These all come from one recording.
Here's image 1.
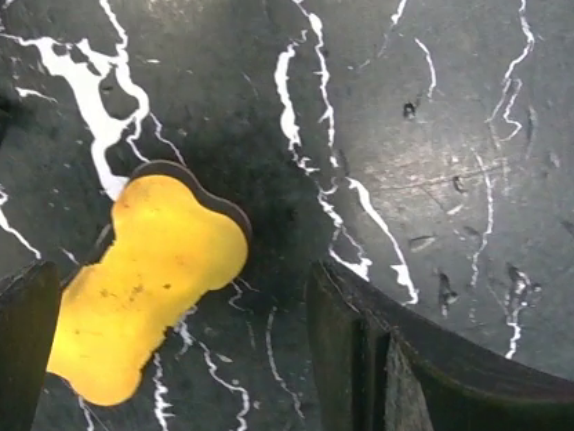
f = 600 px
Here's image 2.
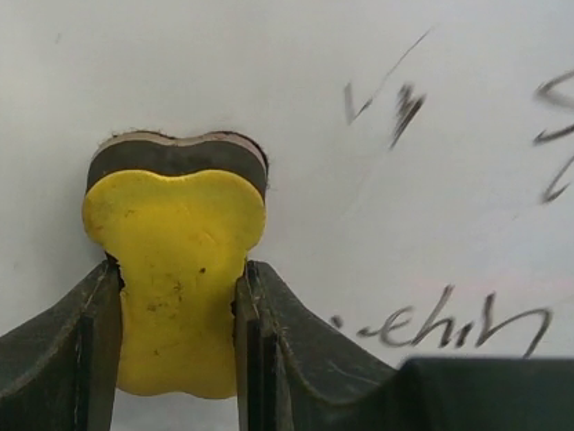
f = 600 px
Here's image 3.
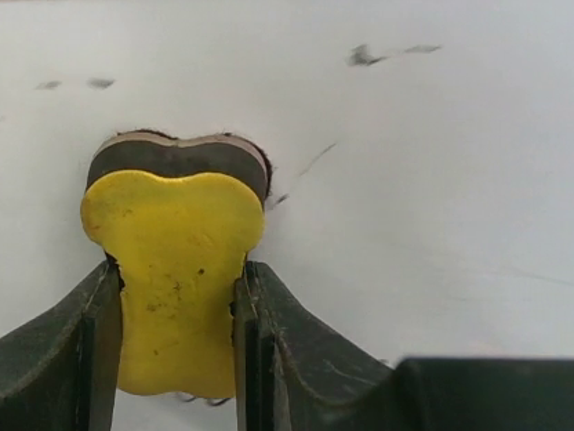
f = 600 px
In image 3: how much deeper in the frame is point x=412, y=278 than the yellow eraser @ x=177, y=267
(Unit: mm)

29

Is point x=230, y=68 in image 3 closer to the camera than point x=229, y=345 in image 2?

yes

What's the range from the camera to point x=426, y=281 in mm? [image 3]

156

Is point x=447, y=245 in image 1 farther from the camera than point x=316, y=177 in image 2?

yes

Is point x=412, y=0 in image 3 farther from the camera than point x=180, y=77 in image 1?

no

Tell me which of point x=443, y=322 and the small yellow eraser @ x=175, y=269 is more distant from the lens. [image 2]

point x=443, y=322

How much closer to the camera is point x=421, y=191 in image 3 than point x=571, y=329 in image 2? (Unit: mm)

53

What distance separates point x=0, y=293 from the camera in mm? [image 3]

162

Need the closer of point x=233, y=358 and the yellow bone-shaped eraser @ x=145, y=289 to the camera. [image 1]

yellow bone-shaped eraser @ x=145, y=289

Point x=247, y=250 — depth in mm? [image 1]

178

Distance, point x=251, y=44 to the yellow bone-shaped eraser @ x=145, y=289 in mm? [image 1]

71

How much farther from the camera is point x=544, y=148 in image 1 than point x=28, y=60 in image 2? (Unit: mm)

64

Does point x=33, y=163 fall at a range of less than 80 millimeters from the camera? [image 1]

no

